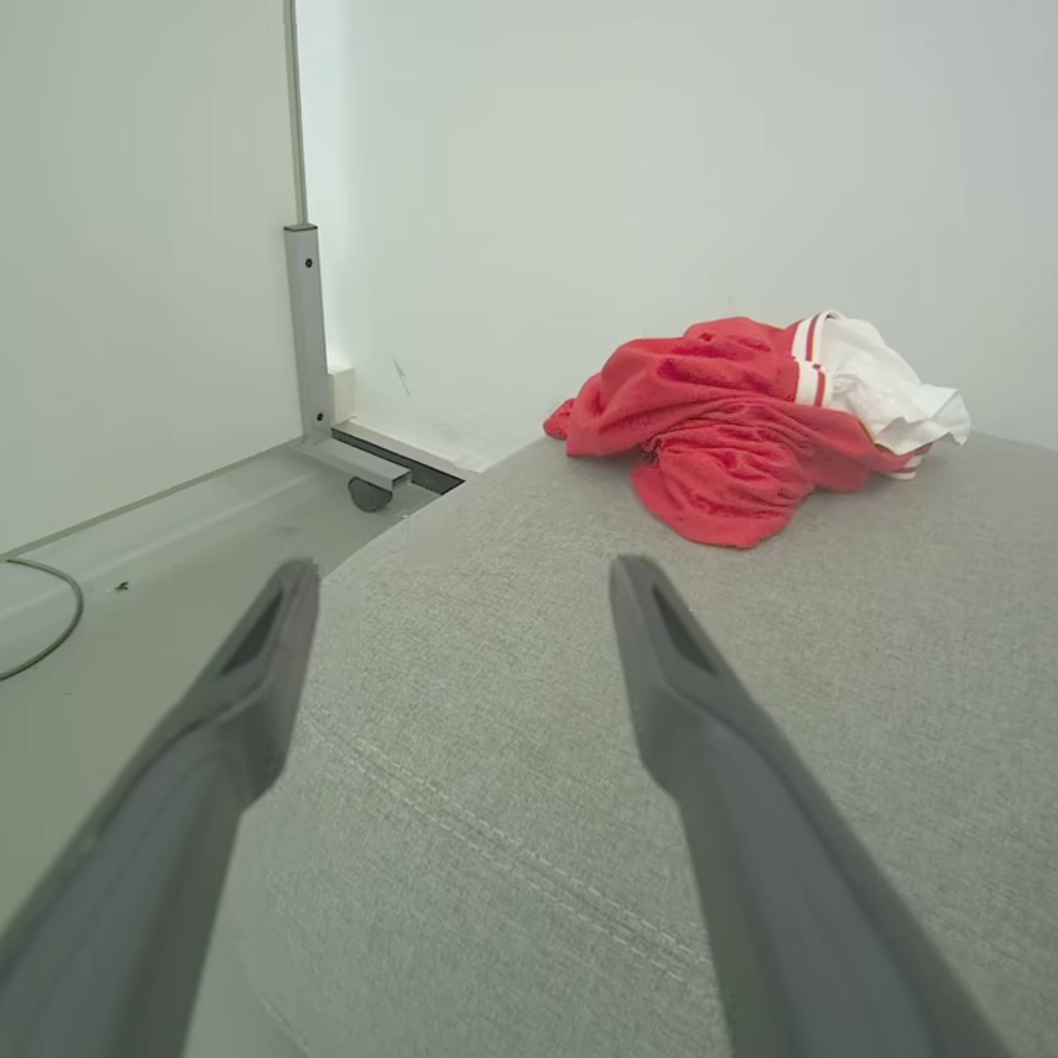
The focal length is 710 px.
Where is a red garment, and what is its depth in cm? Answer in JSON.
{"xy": [685, 398], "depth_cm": 35.5}
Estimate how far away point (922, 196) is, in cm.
59.7
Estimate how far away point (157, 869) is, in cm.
6.3
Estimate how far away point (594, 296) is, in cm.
80.6
